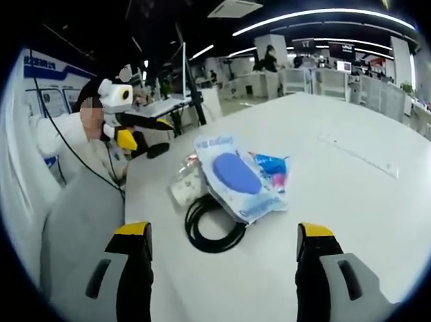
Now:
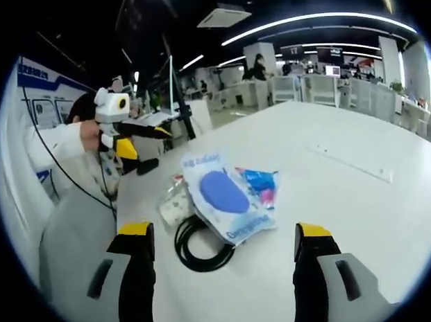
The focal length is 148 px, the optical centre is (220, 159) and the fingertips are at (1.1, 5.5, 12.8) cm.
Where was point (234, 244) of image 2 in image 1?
[248, 222]
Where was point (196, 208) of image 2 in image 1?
[209, 186]
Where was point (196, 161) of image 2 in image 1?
[209, 143]
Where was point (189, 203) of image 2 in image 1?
[201, 183]
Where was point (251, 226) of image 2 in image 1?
[263, 206]
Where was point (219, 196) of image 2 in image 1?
[232, 176]
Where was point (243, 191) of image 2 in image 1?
[255, 173]
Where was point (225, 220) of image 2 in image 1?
[238, 199]
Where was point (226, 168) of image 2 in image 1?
[239, 151]
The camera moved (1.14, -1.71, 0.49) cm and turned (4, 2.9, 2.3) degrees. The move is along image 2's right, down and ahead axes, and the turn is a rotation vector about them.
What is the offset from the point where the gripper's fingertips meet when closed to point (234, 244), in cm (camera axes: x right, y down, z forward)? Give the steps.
Match in image 1: (248, 222)
Lens distortion: too large to triangulate
Depth: about 16.3 cm
Right of the camera: about 1.8 cm
Down from the camera: about 10.9 cm
Offset = (right, down, depth) - fingertips = (1.8, 10.9, 16.3) - (1.1, 5.5, 12.8) = (0.7, 5.4, 3.5) cm
Between the fingers? no
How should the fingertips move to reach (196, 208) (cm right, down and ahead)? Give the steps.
Match in image 1: (209, 186)
Lens distortion: too large to triangulate
Depth: about 21.5 cm
Right of the camera: about -3.8 cm
Down from the camera: about 7.5 cm
Offset = (right, down, depth) - fingertips = (-3.8, 7.5, 21.5) - (1.1, 5.5, 12.8) = (-4.9, 2.0, 8.7) cm
Between the fingers? no
